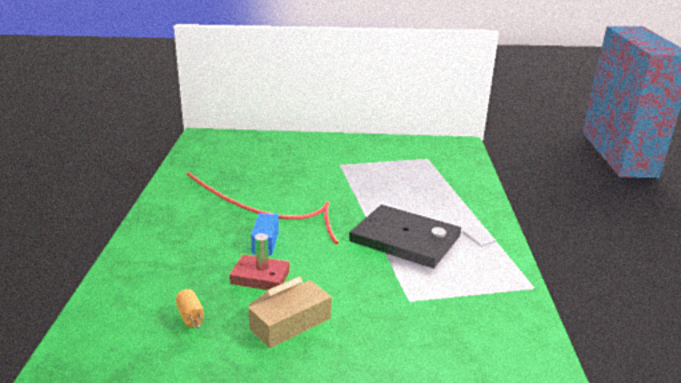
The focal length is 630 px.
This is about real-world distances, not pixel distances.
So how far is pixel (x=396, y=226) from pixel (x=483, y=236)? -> about 15.1 centimetres
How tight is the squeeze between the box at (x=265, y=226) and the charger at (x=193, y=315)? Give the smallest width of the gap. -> about 16.2 centimetres
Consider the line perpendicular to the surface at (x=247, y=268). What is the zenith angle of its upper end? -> about 0°
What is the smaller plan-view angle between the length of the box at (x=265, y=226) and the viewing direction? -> about 3°
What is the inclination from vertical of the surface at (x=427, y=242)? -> about 89°
